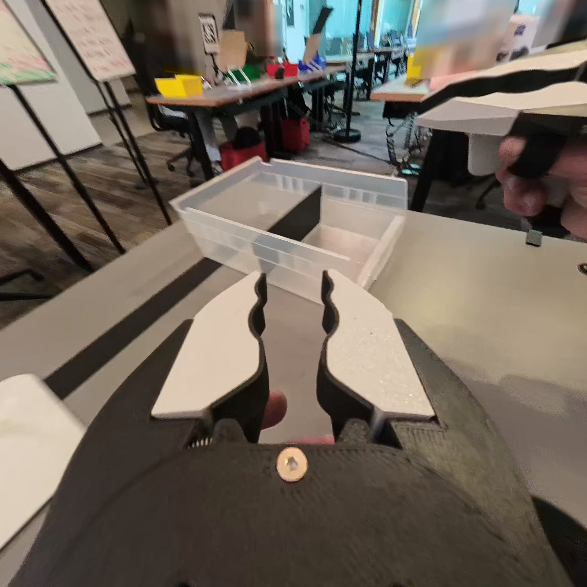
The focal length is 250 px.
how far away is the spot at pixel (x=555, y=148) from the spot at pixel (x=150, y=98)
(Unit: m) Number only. 2.649
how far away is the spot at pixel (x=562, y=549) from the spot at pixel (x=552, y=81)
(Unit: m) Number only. 0.316
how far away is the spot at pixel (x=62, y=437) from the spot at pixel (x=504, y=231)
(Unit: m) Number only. 0.675
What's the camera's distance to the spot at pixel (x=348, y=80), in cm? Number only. 379.7
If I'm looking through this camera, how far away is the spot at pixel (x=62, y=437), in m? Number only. 0.238
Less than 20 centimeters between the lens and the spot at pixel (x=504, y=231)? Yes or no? no
